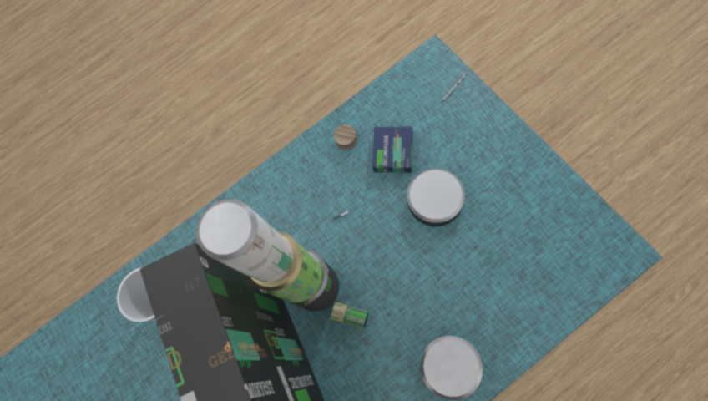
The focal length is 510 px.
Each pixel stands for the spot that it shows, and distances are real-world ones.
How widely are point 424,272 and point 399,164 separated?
0.556 feet

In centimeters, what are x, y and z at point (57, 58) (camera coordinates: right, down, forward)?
(-111.4, -53.1, 190.7)

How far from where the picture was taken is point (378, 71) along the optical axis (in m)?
1.721

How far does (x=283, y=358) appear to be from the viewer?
0.610 m

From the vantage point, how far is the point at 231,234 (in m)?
0.425

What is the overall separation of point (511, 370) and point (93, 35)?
1.914m

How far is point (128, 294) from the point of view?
0.716 m

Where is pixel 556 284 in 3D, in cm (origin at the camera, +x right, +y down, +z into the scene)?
(29.1, 12.1, 73.1)

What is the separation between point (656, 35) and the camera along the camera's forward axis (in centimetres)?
163.4

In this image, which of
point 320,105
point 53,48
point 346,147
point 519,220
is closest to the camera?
point 519,220

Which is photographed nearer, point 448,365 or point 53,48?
point 448,365

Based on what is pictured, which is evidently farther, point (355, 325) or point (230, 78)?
point (230, 78)

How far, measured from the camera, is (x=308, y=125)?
1692 mm

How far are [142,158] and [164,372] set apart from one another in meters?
1.138

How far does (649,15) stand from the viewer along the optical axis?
165.8cm

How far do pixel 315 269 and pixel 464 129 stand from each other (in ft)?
1.181

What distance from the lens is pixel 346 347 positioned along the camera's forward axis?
74.1cm
